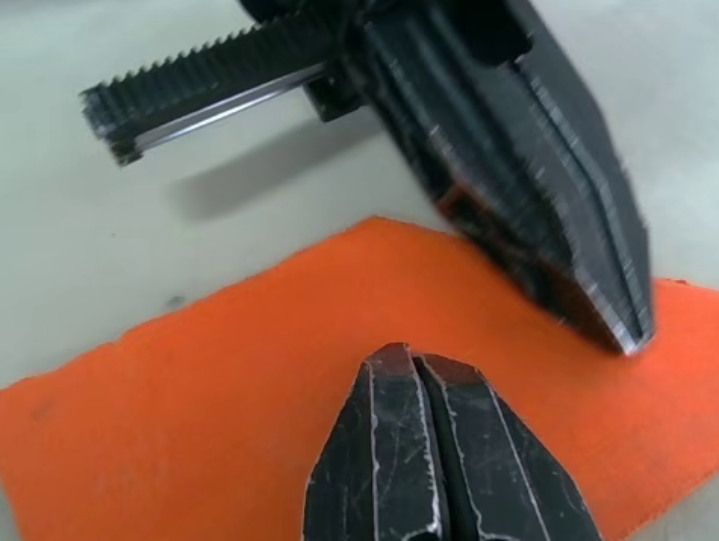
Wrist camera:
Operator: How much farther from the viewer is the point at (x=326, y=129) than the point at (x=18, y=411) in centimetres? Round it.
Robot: 3cm
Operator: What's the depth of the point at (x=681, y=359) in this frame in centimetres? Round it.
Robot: 10cm
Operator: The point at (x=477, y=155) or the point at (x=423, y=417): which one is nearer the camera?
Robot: The point at (x=423, y=417)
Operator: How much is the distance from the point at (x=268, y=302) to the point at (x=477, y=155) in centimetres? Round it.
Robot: 5cm
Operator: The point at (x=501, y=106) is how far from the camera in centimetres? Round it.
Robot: 10cm
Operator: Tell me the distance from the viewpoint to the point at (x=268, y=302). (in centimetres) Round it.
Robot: 11cm
